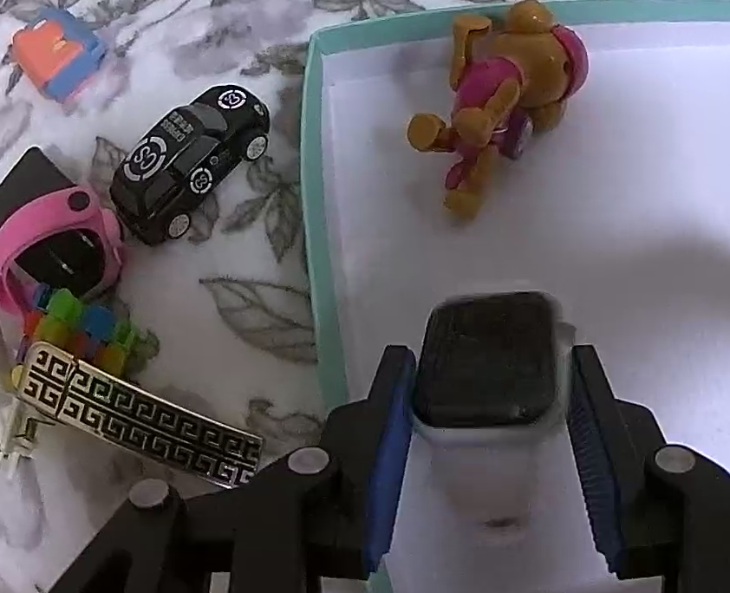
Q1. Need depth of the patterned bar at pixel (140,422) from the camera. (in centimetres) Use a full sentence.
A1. From the look of it, the patterned bar at pixel (140,422) is 15.0 cm from the camera.

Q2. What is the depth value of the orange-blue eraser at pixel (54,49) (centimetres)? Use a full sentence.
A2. The range from the camera to the orange-blue eraser at pixel (54,49) is 22.6 cm.

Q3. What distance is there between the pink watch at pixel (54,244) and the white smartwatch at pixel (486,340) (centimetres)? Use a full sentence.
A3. The Euclidean distance from the pink watch at pixel (54,244) to the white smartwatch at pixel (486,340) measures 15.7 cm.

